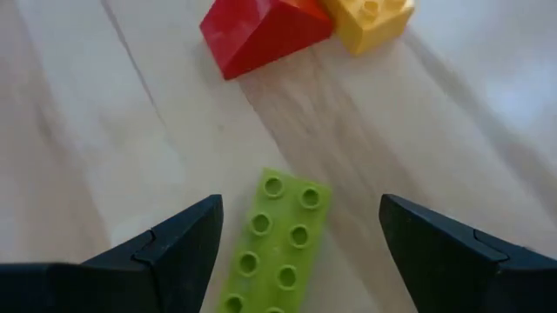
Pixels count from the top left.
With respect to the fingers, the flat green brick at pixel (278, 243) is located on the left.
